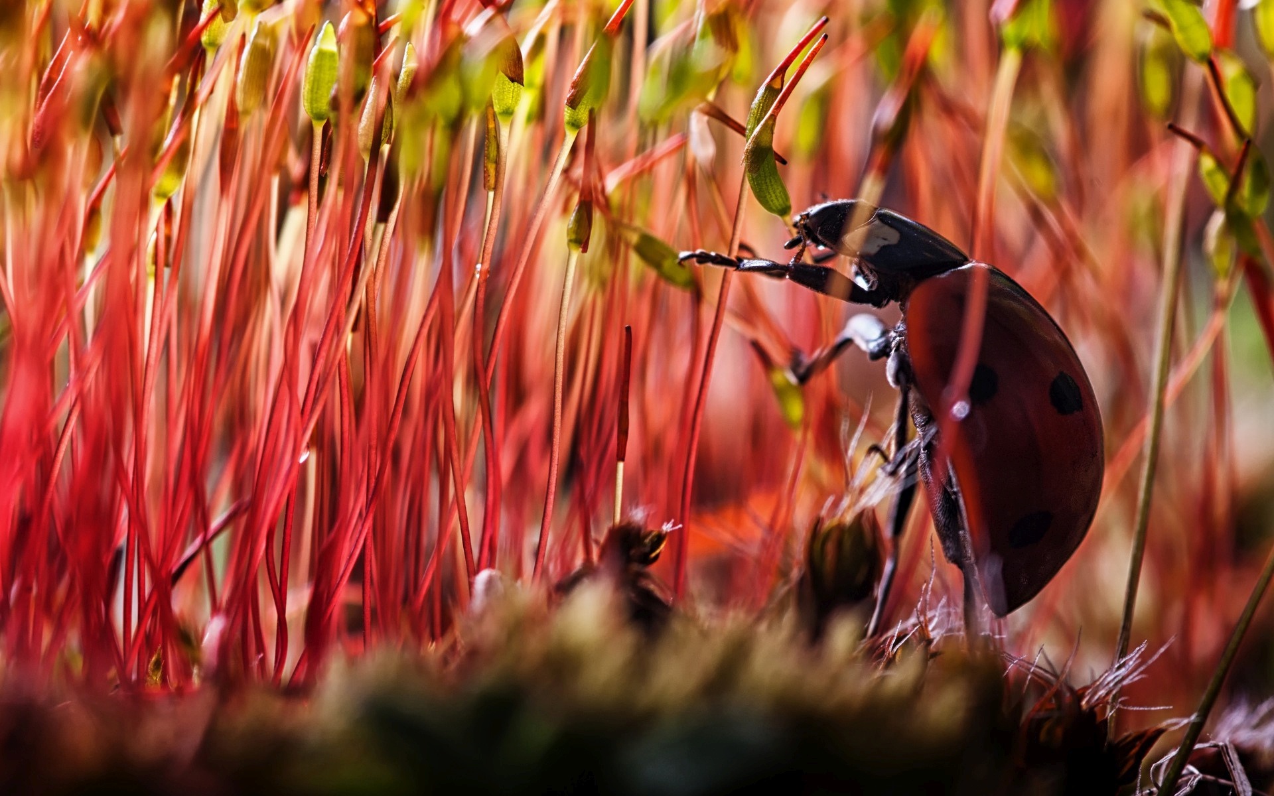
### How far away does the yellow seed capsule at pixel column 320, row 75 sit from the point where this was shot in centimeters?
approximately 2.2 centimeters

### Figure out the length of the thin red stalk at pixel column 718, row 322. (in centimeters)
approximately 1.1 centimeters

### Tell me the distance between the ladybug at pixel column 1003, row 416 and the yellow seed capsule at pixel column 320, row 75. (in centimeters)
approximately 1.3 centimeters

